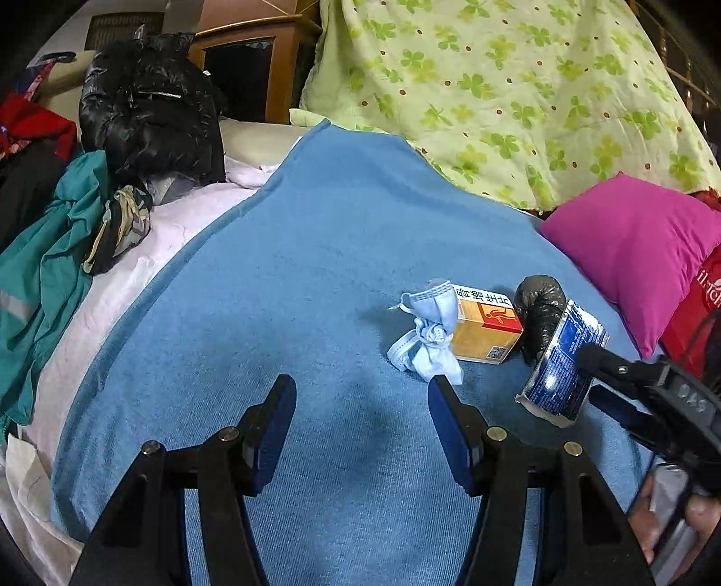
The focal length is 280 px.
Could you estimate how far the blue blanket at (280,280) is from the camera?
[a] 12 cm
[b] 5 cm
[c] 26 cm

c

Could you estimate how far the spot at pixel (385,498) is from the camera?
[a] 3 cm
[b] 30 cm
[c] 6 cm
[d] 14 cm

d

Could you estimate how far the spot at pixel (516,360) is from the camera?
[a] 14 cm
[b] 23 cm

b

Could you estimate how far the spot at pixel (221,95) is from the camera?
[a] 31 cm
[b] 19 cm
[c] 11 cm
[d] 52 cm

d

Could you estimate how far the spot at pixel (396,201) is from the camera?
[a] 24 cm
[b] 45 cm

b

Could you estimate how far the spot at pixel (333,360) is from the camera?
[a] 20 cm
[b] 12 cm
[c] 4 cm
[d] 7 cm

a

How much distance separates the camera from the spot at pixel (566,366)?
[a] 31 cm
[b] 116 cm
[c] 60 cm
[d] 16 cm

d

Q: distance between the blue blanket at (280,280) and the spot at pixel (396,201)?
[a] 15 cm
[b] 54 cm
[c] 104 cm
[d] 28 cm

d

